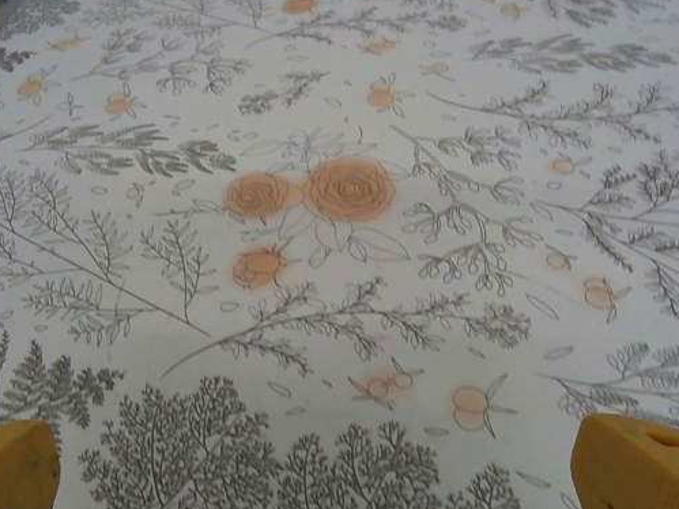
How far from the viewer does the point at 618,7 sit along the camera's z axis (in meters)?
0.328

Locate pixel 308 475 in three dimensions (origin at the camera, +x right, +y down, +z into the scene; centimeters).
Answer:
(-1.0, 6.9, 16.7)

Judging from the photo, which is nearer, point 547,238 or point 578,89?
point 547,238

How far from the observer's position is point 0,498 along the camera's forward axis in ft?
0.250

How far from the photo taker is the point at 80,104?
279 mm

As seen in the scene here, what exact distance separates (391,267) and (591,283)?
0.076m

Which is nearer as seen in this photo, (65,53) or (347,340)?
(347,340)

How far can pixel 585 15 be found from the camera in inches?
12.74

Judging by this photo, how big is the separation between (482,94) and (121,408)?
224 mm

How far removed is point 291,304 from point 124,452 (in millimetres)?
77

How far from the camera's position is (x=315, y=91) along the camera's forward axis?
0.282 metres

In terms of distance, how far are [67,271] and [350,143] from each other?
0.139 metres

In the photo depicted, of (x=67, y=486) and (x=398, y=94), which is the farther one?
(x=398, y=94)

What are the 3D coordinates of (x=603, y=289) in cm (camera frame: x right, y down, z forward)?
(9.9, 1.3, 20.8)

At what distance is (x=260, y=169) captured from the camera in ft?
0.812

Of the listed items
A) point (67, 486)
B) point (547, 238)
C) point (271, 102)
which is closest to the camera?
point (67, 486)

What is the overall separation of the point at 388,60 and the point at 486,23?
0.227 feet

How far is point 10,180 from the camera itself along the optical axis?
24.4 cm

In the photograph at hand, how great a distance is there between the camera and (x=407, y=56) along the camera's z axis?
300 mm

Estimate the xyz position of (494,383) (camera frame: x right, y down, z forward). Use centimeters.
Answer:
(5.2, 4.3, 18.6)

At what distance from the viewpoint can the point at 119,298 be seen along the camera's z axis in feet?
0.672

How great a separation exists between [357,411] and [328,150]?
127mm

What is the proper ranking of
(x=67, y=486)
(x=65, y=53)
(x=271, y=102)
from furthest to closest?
(x=65, y=53) > (x=271, y=102) > (x=67, y=486)
